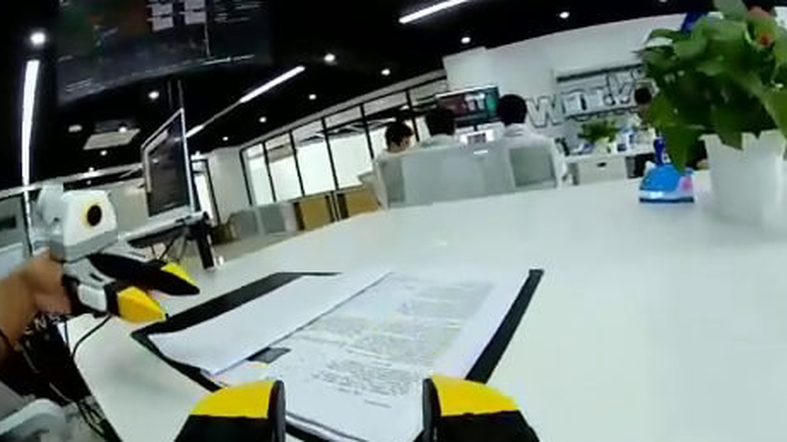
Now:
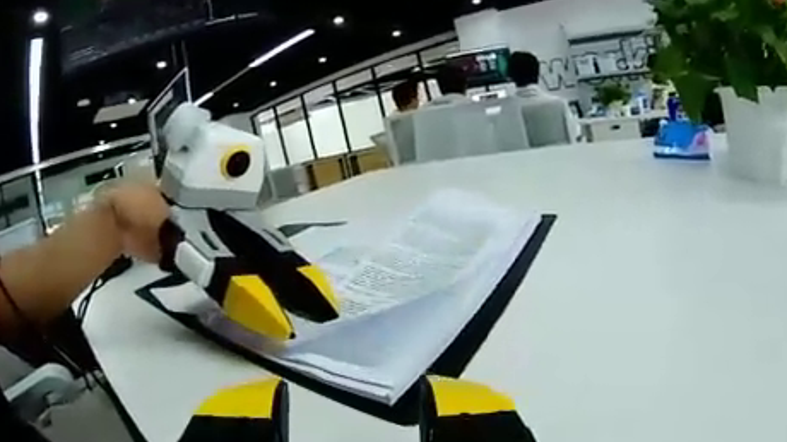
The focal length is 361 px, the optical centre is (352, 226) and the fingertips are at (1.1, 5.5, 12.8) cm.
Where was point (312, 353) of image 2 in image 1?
[313, 411]
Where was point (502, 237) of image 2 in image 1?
[492, 292]
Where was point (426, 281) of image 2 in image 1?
[421, 339]
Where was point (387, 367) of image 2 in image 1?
[387, 428]
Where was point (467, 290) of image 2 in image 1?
[461, 347]
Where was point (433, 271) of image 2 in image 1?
[428, 329]
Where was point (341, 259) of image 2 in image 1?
[336, 315]
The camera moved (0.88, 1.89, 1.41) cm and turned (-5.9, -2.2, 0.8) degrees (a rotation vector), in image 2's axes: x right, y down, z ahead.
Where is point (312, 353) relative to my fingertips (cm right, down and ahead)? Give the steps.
Same point in image 1: (313, 411)
Lens distortion: too large to triangulate
Depth ≈ 20.8 cm
Right of the camera ≈ -2.4 cm
Down from the camera ≈ 7.7 cm
From the fingertips = (right, down, depth) − fingertips = (-2.4, 7.7, 20.8) − (1.1, 5.5, 12.8) = (-3.5, 2.2, 8.0) cm
Would the fingertips close on that exact spot? no
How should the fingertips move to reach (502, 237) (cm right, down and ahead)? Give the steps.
Same point in image 1: (492, 292)
Lens distortion: too large to triangulate
Depth ≈ 32.3 cm
Right of the camera ≈ 14.3 cm
Down from the camera ≈ 1.1 cm
From the fingertips = (right, down, depth) − fingertips = (14.3, 1.1, 32.3) − (1.1, 5.5, 12.8) = (13.2, -4.4, 19.5) cm
Would the fingertips close on that exact spot? no
